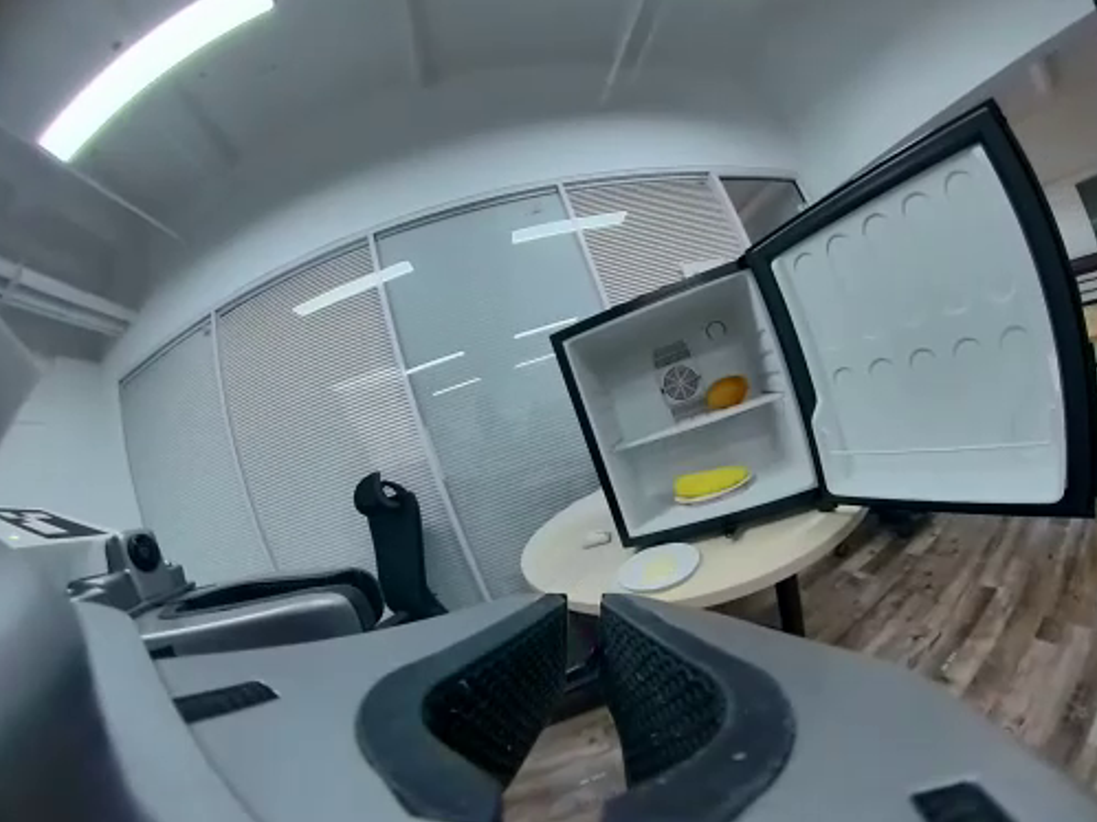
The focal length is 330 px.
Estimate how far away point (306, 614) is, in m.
0.075
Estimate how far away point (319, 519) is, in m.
1.427
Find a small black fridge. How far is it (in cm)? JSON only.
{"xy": [671, 447], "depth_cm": 79.4}
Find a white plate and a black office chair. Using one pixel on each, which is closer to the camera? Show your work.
White plate: pixel (658, 568), depth ≈ 56.7 cm
Black office chair: pixel (385, 526), depth ≈ 125.5 cm
Depths: 56.7 < 125.5
Answer: white plate
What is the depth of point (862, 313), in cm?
35.6
